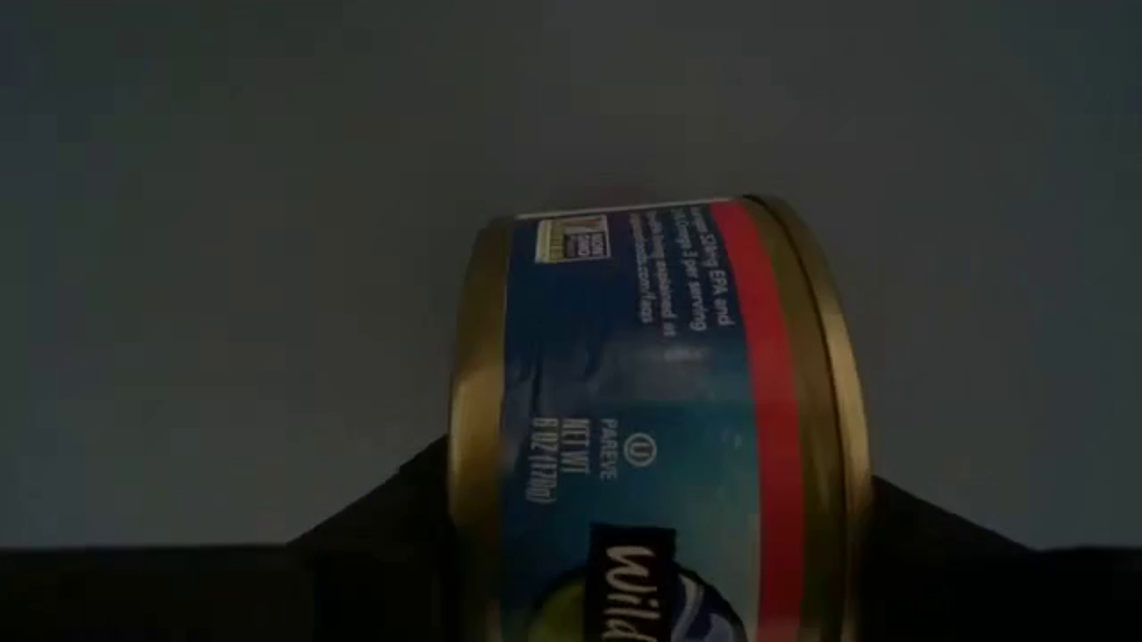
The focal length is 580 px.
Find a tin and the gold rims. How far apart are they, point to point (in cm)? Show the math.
Tin: at (652, 428), depth: about 6.8 cm
Gold rims: at (468, 444), depth: about 6.9 cm
Gap in the image plane: about 2.2 cm
Depth gap = 6.9 - 6.8 = 0.1 cm
Straight-line distance = sqrt(gap in the image plane^2 + depth gap^2) = sqrt(2.2^2 + 0.1^2) = 2.2 cm
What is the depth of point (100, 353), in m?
0.135
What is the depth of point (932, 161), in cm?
13.5
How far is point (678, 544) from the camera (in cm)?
6.7
